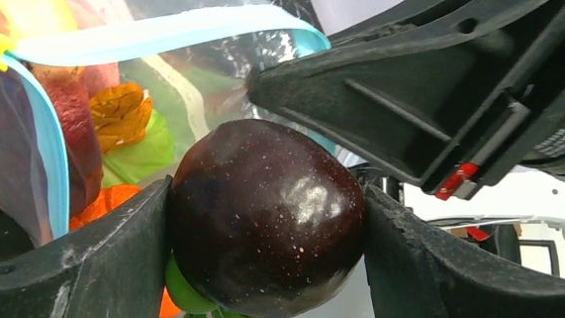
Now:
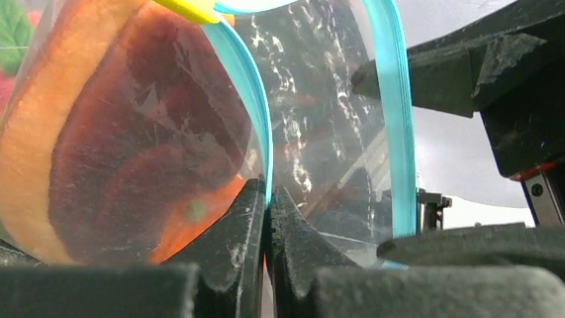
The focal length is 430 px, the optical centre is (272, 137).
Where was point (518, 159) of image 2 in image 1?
moved
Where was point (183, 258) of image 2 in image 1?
on the gripper
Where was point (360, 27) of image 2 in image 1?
hidden
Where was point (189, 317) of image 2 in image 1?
on the gripper
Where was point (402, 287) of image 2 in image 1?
on the gripper
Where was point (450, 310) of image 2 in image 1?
on the gripper
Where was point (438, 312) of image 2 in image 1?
on the gripper
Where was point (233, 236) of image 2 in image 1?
on the gripper
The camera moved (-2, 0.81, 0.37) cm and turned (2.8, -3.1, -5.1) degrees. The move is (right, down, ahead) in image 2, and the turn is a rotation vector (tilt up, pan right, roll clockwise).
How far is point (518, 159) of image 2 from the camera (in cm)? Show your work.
Same point in image 1: it moved, so can't triangulate
Depth by eye ≈ 19.4 cm
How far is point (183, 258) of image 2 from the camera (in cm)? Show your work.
Same point in image 1: it moves with the camera, so can't triangulate
Depth by eye ≈ 8.3 cm
